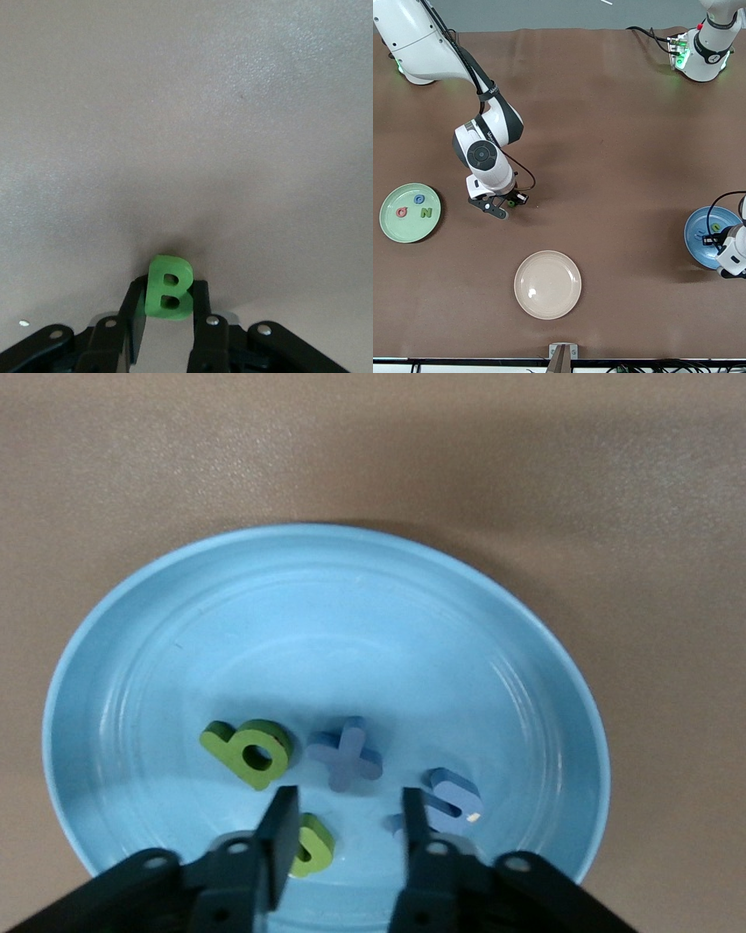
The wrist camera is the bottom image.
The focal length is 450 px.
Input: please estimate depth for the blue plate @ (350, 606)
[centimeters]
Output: That's 15.1 centimeters.
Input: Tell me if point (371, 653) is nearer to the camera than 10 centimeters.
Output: No
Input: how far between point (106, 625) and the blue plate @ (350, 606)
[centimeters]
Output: Somewhere around 7.9 centimeters.
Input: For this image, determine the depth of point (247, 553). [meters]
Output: About 0.137 meters from the camera.
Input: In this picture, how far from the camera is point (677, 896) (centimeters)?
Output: Estimated at 20.2 centimeters.
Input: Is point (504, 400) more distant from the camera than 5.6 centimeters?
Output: Yes
